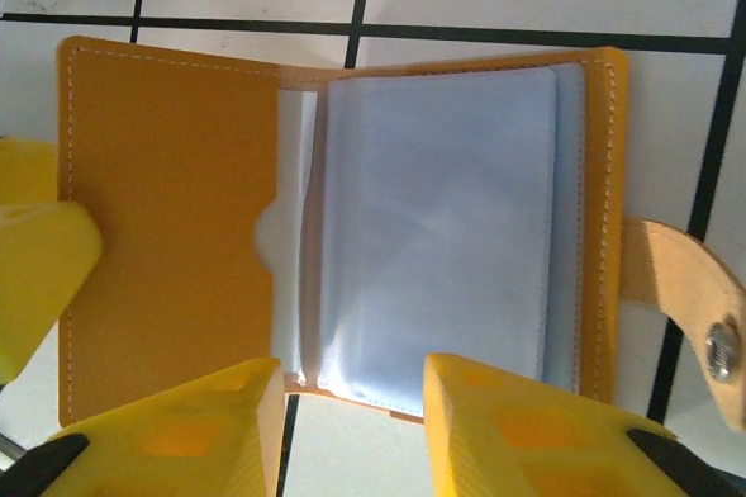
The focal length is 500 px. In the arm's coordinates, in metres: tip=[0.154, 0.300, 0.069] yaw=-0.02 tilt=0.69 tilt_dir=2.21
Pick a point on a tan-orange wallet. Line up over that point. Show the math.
Tan-orange wallet: at (177, 218)
Spot straight below the gripper: (432, 331)
Gap right in the image ~ -0.058 m
Gap up in the image ~ 0.033 m
Image right, in the arm's axes = (cos(yaw), sin(yaw)) = (cos(-0.02), sin(-0.02)) = (1.000, -0.020)
Image up, in the arm's axes = (-sin(yaw), cos(yaw)) = (0.020, 1.000)
Move = gap right * image right + gap up * image up = -0.058 * (1.000, -0.020) + 0.033 * (0.020, 1.000) = (-0.057, 0.034) m
New position = tip + move = (0.154, 0.300) + (-0.057, 0.034) = (0.097, 0.334) m
Length of the move = sqrt((-0.057)**2 + 0.034**2) = 0.066 m
Already lined up (within 0.02 m)? 0.066 >= 0.02, so no
